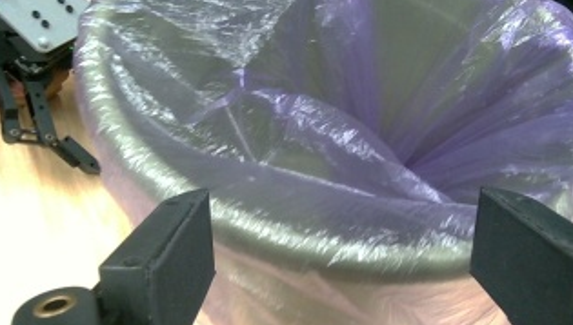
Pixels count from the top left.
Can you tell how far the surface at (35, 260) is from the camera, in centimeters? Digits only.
30.2
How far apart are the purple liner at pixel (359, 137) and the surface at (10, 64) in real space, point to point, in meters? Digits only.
0.292
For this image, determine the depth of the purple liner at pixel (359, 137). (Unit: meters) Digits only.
0.153
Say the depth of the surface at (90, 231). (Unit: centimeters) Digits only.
31.9
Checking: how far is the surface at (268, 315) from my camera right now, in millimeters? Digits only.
129
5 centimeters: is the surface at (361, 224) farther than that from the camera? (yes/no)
Yes.
